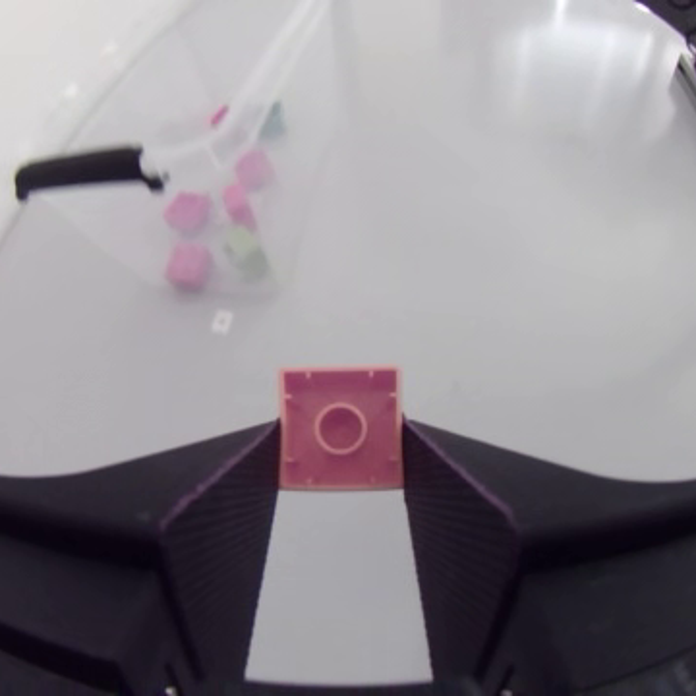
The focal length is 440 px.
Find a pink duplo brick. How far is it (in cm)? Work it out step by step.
Position in the image: (339, 399)
Edge pixels: (342, 370), (342, 488)
Size in pixels = 488 - 370 = 118 px
Real size ≈ 2.9 cm
Depth = focal length * real size / size in pixels = 440 * 2.9 / 118 = 10.8 cm
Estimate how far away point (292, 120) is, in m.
0.45
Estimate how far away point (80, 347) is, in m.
0.35
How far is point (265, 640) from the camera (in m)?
0.23
